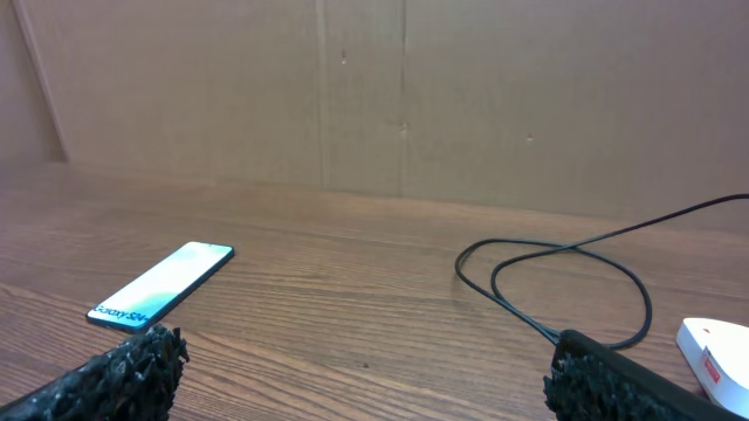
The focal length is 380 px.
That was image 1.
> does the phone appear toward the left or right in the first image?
left
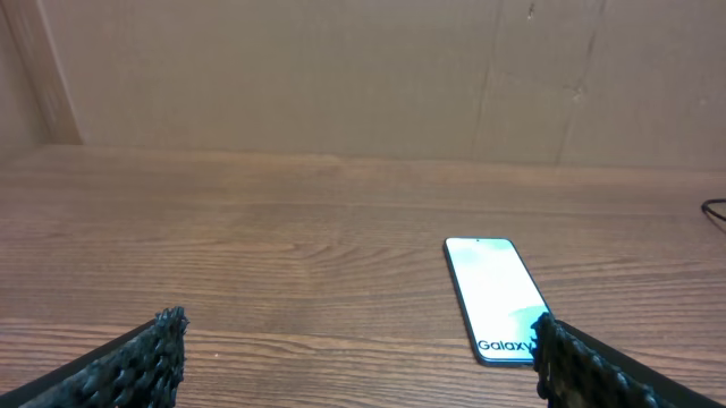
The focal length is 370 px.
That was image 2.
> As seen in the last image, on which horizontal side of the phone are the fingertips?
left
